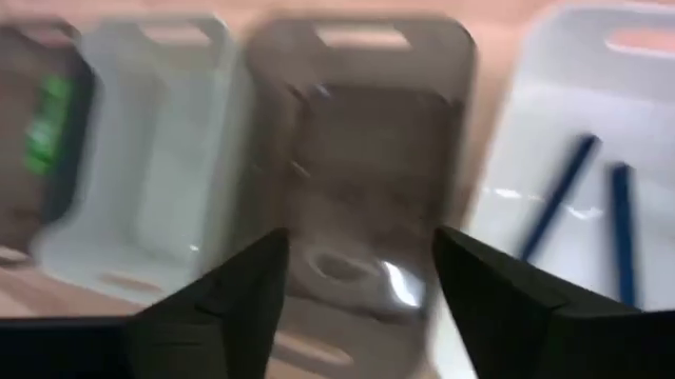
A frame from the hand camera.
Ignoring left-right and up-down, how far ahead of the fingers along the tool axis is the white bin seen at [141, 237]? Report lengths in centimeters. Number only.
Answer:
18.6
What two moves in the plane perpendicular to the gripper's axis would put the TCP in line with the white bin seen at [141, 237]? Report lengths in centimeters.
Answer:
19.2 left; 9.8 down
